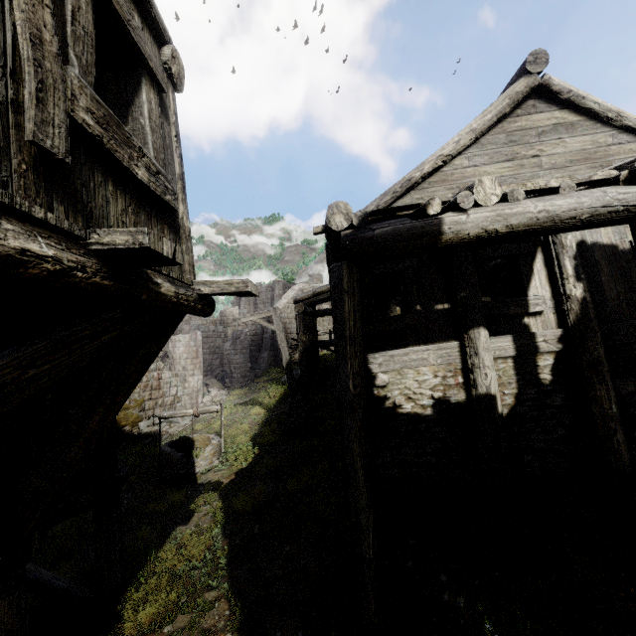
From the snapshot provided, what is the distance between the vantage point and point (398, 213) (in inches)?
211

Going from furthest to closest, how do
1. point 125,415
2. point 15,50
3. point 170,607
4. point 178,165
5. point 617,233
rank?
point 125,415 > point 617,233 > point 170,607 > point 178,165 > point 15,50

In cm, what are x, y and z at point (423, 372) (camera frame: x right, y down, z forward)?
(218, 112, 656)

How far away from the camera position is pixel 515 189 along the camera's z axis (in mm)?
4762

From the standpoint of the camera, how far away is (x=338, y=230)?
478 centimetres

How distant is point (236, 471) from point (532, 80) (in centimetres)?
1247

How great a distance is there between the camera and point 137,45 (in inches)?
106

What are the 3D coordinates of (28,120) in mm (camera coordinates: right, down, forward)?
(-1400, -953, 1537)

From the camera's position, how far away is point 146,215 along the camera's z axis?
108 inches

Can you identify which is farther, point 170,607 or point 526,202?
point 170,607

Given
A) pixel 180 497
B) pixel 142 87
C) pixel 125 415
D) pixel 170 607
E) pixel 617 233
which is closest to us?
pixel 142 87

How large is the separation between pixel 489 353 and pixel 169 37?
22.4 feet

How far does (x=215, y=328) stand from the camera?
27922mm

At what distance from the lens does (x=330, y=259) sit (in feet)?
22.6

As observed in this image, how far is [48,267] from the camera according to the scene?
1.53 meters

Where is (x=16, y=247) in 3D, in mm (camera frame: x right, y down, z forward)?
(-1296, -301, 1366)

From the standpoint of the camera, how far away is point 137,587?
587 centimetres

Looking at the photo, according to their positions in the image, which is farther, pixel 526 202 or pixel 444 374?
pixel 444 374

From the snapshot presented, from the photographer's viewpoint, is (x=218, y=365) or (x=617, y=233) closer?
(x=617, y=233)

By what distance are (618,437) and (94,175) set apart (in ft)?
28.1

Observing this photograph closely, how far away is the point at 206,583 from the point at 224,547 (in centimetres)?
96

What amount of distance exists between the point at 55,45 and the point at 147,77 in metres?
1.42

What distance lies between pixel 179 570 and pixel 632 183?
10.0 m
